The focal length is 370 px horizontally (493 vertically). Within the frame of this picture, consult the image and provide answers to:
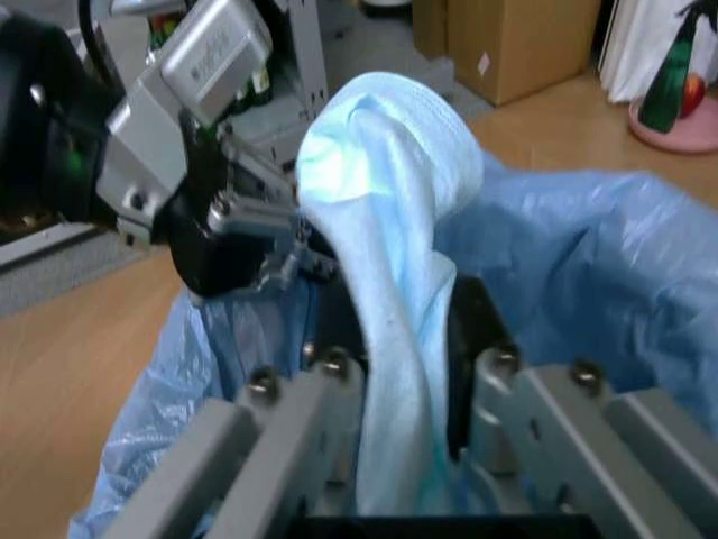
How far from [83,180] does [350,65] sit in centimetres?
132.8

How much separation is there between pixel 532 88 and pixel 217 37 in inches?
45.25

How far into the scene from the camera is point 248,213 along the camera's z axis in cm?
15.4

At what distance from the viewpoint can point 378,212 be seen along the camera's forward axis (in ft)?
0.36

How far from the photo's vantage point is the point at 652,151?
2.752 feet

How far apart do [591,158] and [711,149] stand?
236mm

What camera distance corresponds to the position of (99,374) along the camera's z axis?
0.66 m

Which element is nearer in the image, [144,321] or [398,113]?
[398,113]

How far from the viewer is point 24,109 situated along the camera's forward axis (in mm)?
126

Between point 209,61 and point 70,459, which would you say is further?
point 70,459

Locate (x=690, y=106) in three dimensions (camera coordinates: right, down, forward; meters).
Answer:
(0.807, -0.302, 0.855)

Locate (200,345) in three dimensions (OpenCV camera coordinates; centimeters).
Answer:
(-7.2, 2.5, 16.7)

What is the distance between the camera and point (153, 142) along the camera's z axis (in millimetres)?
139

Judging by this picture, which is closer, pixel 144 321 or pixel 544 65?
pixel 144 321

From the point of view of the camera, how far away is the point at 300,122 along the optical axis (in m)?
0.93

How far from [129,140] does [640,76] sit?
1.19 meters

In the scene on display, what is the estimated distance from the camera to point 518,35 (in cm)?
96.6
